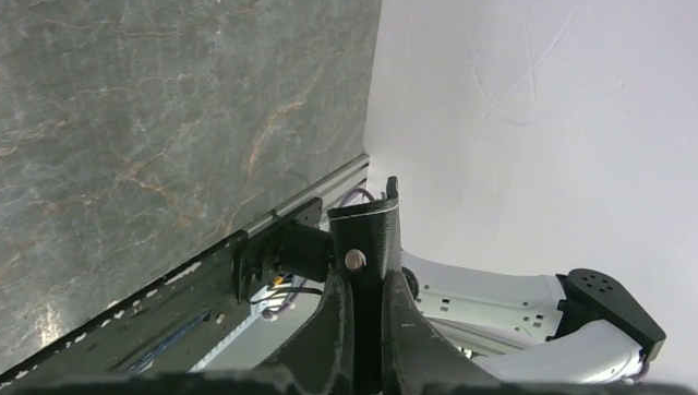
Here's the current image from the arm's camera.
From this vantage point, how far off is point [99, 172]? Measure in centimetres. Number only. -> 31.7
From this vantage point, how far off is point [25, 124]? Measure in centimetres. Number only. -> 26.4
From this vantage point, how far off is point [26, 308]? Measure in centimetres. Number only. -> 29.1
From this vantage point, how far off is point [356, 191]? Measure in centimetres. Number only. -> 82.7
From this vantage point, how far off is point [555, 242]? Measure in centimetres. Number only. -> 75.4
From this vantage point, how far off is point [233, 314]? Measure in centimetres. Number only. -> 52.2
